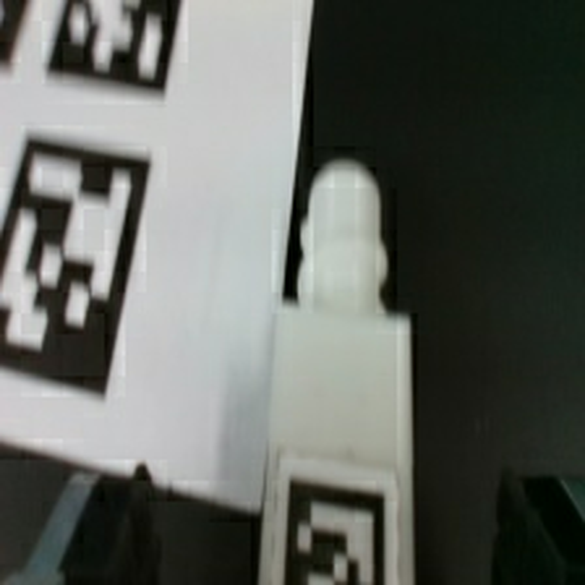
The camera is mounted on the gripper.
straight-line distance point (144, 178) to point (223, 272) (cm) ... 3.6
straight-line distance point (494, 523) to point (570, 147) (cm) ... 7.8
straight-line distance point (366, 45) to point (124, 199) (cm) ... 9.2
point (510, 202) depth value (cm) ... 13.3
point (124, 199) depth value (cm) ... 14.1
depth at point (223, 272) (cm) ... 13.3
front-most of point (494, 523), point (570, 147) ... point (494, 523)
